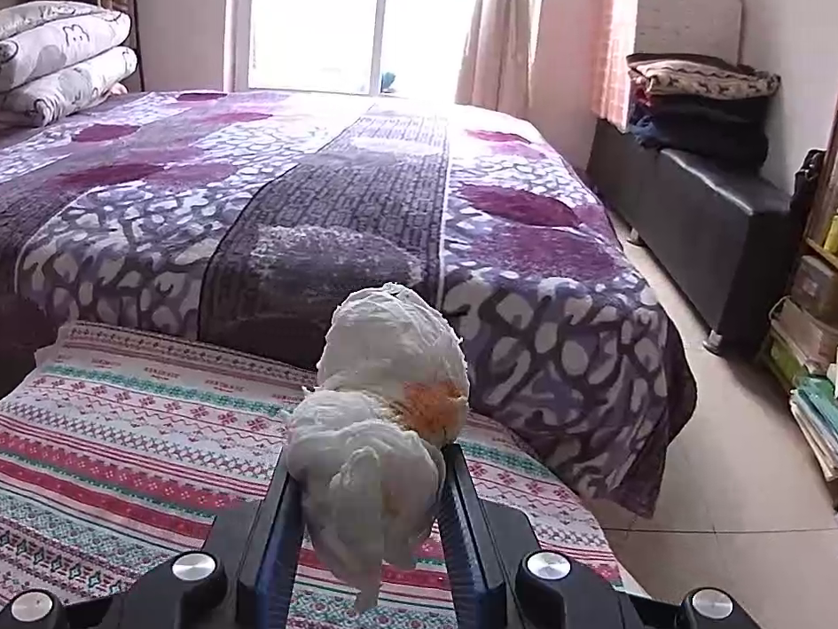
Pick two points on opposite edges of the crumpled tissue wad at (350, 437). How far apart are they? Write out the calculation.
Actual span ≈ 3.1 cm
Edge pixels: (290, 418), (443, 468)
Apparent span = √((443 − 290)² + (468 − 418)²) = 161 px
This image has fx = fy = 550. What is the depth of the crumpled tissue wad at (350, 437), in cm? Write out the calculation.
Depth = focal length × actual span / apparent span = 550 × 3.1 / 161 = 10.6 cm
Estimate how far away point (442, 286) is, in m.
0.572
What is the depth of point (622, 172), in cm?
185.4
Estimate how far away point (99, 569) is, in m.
0.329
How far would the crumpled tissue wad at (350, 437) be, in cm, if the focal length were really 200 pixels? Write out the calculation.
Depth = focal length × actual span / apparent span = 200 × 3.1 / 161 = 3.9 cm
